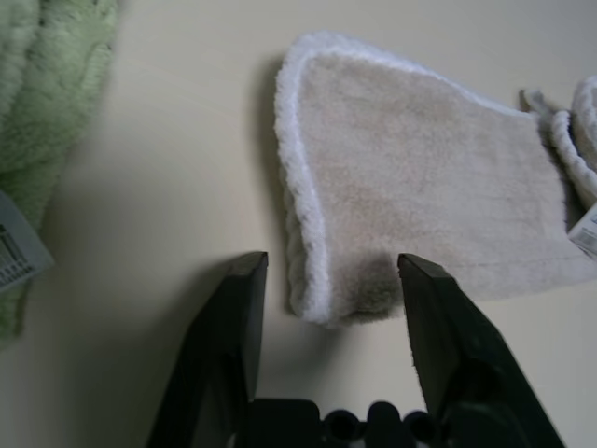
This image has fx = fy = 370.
> please estimate depth for the spot at pixel x=522, y=38
(Unit: cm) Roughly is fine. Spell it out.
Thirty-three centimetres
> is the spot at pixel x=464, y=156 more distant from the lens than the spot at pixel x=225, y=107
Yes
> farther from camera: the spot at pixel x=192, y=223 or the spot at pixel x=264, y=96?
The spot at pixel x=264, y=96
